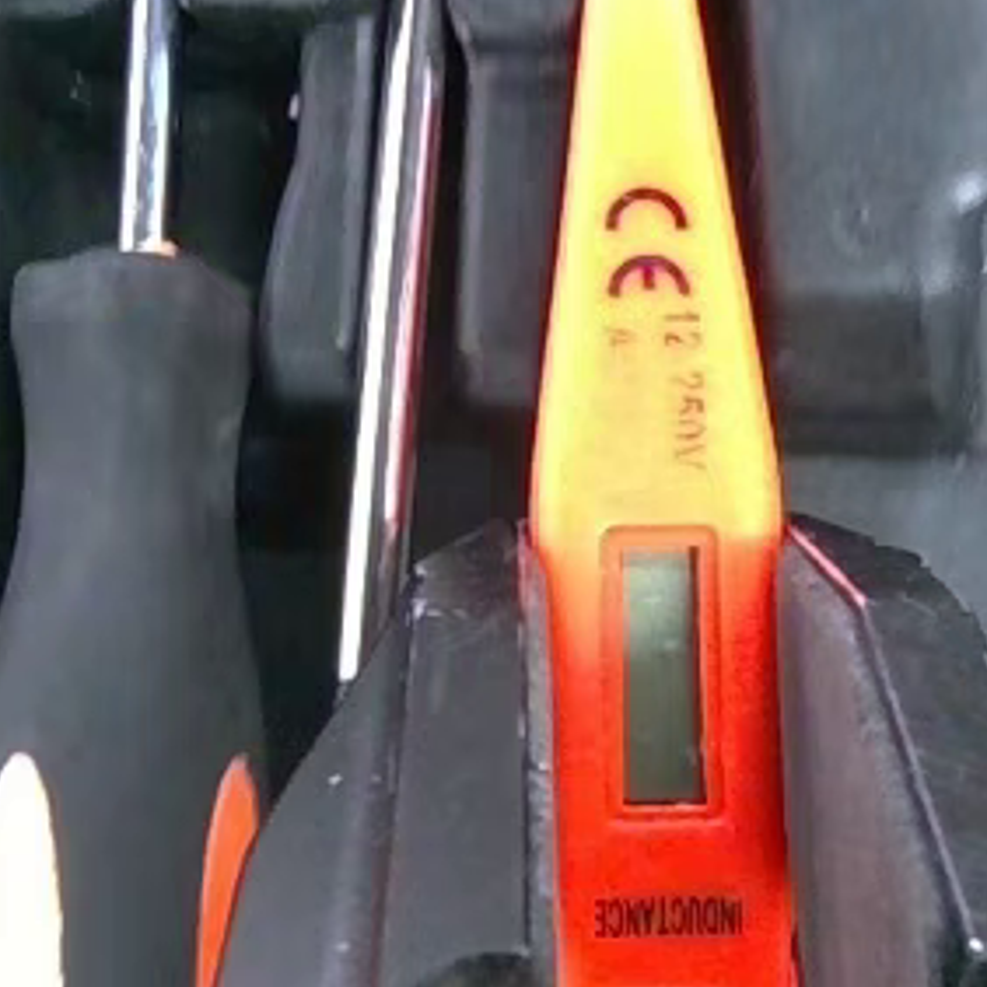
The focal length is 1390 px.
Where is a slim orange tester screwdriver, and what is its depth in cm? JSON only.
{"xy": [652, 348], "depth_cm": 9.2}
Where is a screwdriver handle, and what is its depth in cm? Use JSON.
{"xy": [103, 701], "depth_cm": 10.4}
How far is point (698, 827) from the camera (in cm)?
8.8
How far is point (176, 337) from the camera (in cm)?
10.9
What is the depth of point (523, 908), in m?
0.061
